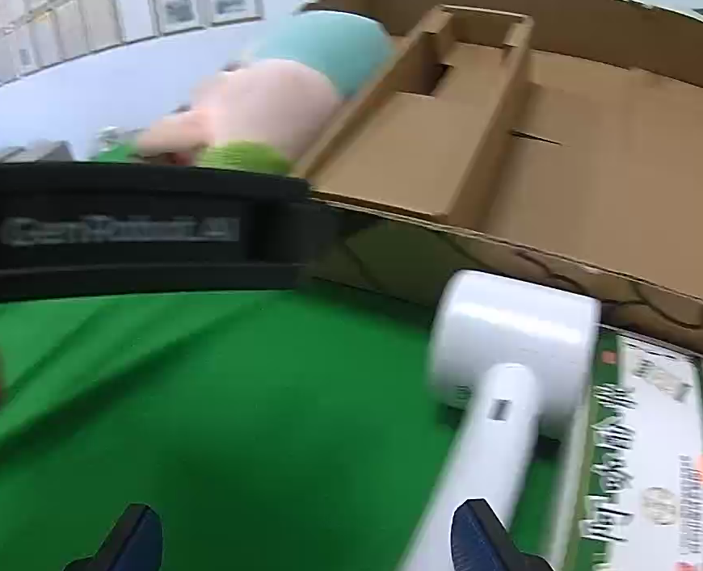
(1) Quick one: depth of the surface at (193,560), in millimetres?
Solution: About 143 millimetres.
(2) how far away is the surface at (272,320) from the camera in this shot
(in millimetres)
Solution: About 249 millimetres.
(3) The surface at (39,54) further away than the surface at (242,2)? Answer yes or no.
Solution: Yes.
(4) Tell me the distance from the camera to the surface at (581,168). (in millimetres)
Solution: About 300 millimetres.
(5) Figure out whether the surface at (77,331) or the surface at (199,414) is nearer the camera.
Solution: The surface at (199,414).
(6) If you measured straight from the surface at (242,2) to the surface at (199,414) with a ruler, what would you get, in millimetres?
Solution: About 1601 millimetres.
